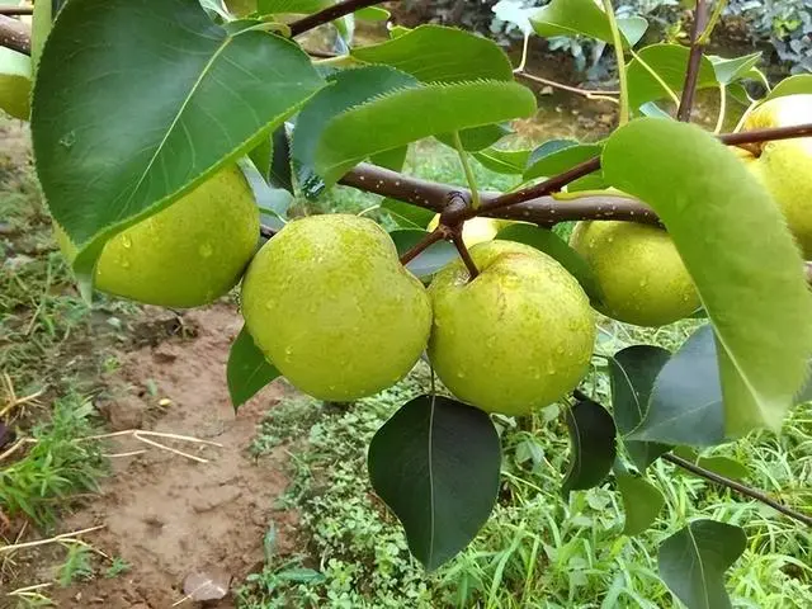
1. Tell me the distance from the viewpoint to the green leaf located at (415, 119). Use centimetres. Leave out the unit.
49.2
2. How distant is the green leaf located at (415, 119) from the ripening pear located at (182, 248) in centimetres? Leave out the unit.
11.3
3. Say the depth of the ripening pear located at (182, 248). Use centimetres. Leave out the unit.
52.7
